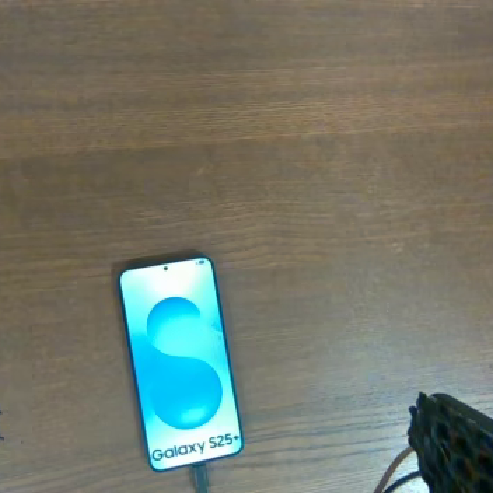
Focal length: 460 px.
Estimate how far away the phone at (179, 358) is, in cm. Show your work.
Actual span ~ 15.5 cm
Edges: (164, 262), (197, 461)
Apparent span = sqrt((197 - 164)**2 + (461 - 262)**2) = 202 px
Depth = focal length * actual span / apparent span = 460 * 15.5 / 202 = 35.3 cm
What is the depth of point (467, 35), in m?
0.42
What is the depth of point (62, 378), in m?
0.35
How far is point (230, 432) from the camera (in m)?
0.35
